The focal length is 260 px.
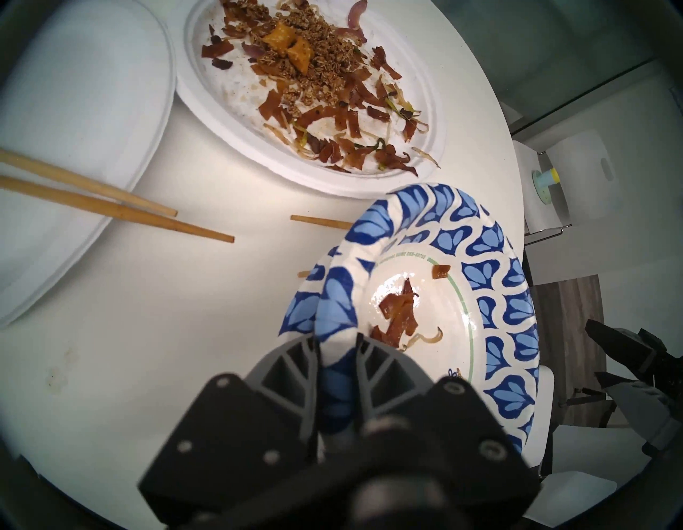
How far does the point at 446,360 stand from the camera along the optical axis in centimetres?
17.3

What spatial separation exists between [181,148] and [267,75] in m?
0.092

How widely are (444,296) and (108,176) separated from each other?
0.211 metres

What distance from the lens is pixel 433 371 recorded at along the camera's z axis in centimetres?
16.6

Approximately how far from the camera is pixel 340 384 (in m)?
0.098

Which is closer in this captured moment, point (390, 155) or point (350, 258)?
point (350, 258)

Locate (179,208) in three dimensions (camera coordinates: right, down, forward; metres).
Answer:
(-0.090, -0.031, 0.138)

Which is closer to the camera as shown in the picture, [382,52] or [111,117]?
[111,117]

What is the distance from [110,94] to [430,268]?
0.773ft

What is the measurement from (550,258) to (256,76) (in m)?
1.861

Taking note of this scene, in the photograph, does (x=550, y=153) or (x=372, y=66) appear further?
(x=550, y=153)

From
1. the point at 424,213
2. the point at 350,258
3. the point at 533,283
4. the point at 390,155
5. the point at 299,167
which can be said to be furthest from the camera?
the point at 533,283

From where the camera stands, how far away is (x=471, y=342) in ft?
0.604

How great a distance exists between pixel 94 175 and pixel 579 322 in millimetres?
3315

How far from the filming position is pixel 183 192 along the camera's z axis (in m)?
0.141

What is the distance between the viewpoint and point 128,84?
0.412 feet

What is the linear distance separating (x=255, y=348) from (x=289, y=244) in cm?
6.6

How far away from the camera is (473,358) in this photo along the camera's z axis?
0.596 ft

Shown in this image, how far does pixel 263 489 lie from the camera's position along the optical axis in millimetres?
44

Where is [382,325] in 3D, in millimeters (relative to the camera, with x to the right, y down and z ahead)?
(25, 35, 147)

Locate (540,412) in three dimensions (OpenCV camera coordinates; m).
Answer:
(0.701, 0.520, 0.765)

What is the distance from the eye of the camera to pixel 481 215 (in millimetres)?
154

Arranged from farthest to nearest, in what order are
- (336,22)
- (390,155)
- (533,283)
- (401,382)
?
(533,283)
(336,22)
(390,155)
(401,382)
